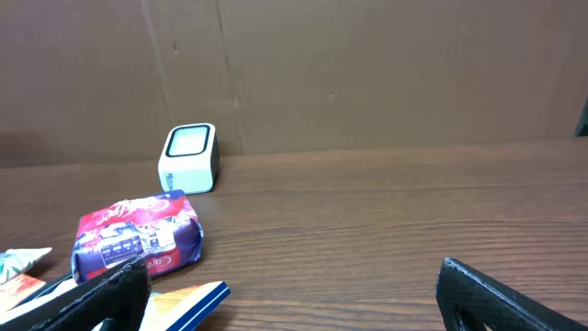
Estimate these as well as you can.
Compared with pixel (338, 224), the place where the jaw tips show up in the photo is lower.
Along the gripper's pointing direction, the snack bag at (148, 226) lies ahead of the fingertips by 19 cm.
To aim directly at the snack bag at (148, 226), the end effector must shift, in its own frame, down.
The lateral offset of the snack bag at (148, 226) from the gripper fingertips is 16 cm left.
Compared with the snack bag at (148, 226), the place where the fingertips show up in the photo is lower.
